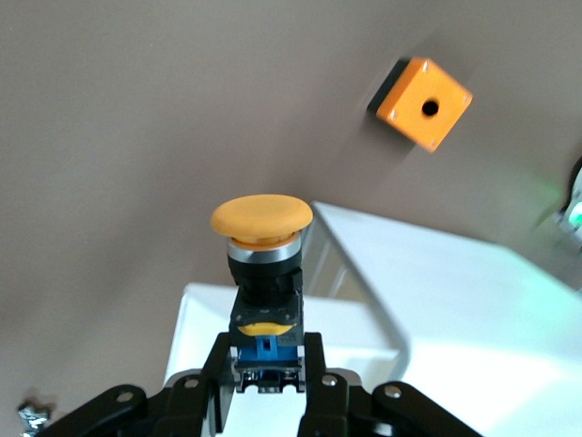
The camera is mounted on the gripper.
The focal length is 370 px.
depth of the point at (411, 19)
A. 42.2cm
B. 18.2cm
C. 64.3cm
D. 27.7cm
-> A
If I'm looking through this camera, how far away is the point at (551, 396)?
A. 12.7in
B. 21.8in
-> A
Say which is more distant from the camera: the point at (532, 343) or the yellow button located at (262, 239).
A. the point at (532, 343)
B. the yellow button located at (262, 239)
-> A
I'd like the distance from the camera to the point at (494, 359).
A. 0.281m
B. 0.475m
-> A
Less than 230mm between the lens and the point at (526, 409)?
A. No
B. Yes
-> A
